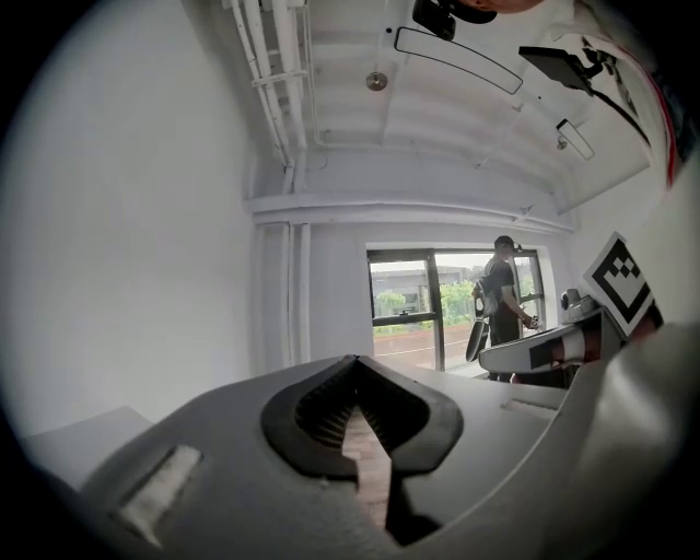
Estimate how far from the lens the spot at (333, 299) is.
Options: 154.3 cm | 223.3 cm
154.3 cm

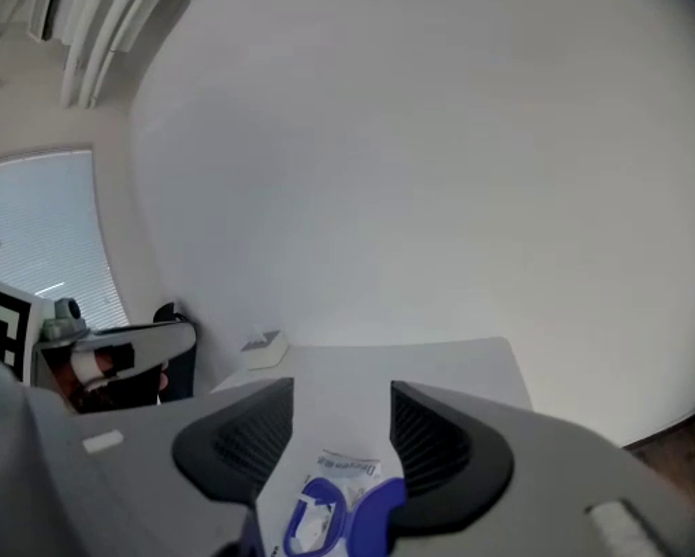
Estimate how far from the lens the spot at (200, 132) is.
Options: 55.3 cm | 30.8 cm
55.3 cm

